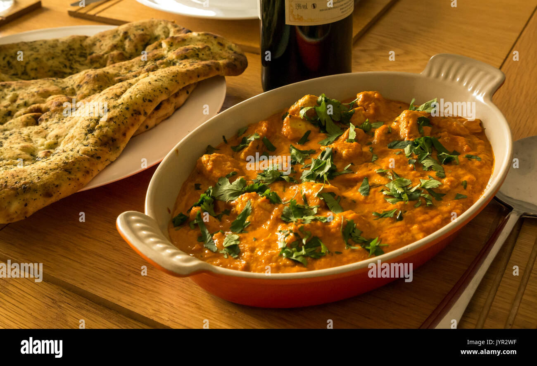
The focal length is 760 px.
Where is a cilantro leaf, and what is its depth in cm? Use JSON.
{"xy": [359, 239], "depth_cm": 53.1}
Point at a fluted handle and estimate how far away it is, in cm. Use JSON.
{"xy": [156, 245], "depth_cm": 49.3}
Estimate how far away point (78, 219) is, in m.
0.637
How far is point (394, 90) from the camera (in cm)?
68.2
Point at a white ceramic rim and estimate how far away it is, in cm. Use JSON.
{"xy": [365, 263], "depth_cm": 48.4}
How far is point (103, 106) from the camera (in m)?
0.671
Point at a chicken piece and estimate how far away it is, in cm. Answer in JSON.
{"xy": [218, 166], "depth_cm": 60.3}
